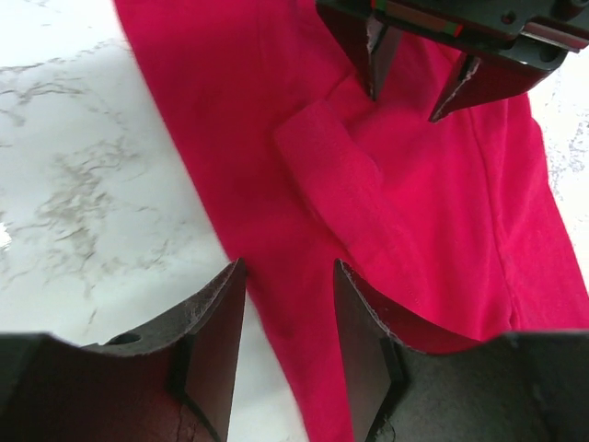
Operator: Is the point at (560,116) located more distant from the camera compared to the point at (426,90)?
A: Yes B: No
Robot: A: Yes
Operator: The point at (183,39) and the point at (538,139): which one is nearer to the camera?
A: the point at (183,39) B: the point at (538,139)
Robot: A: the point at (183,39)
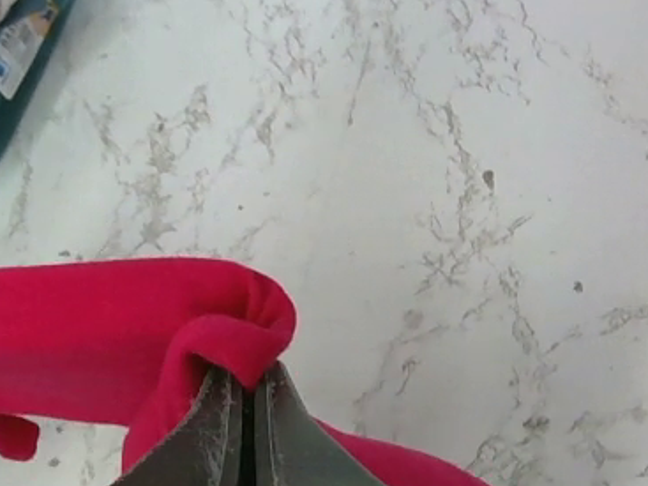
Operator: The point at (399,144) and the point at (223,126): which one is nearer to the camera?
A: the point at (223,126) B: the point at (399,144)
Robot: B: the point at (399,144)
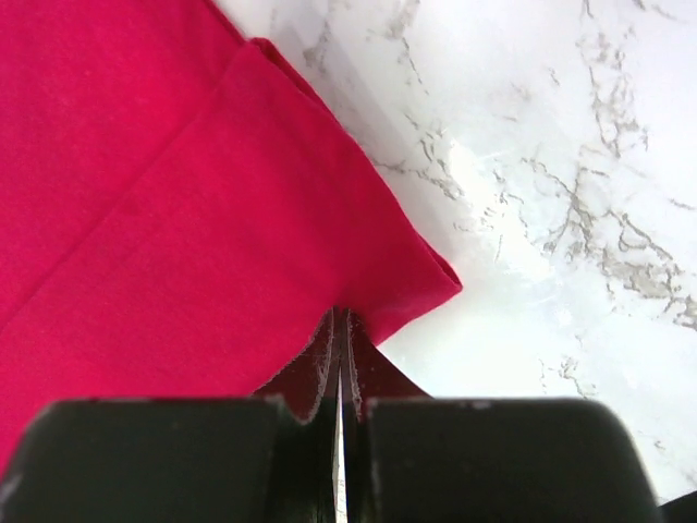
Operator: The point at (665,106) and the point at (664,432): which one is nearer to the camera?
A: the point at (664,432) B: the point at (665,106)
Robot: B: the point at (665,106)
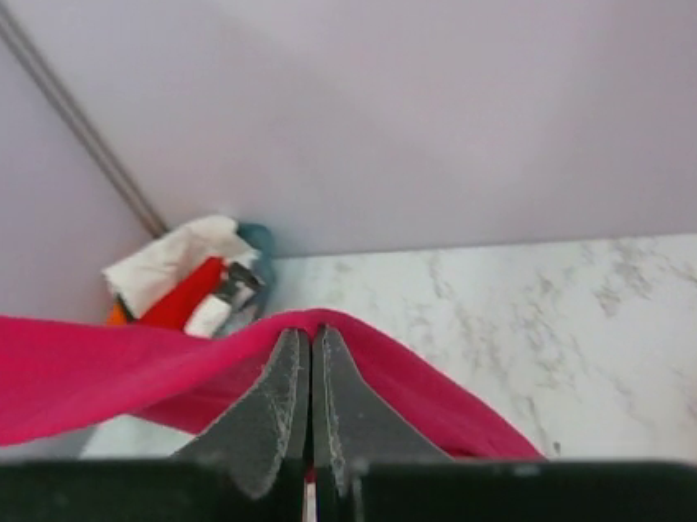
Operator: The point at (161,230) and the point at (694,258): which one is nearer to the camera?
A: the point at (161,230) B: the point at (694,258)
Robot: B: the point at (694,258)
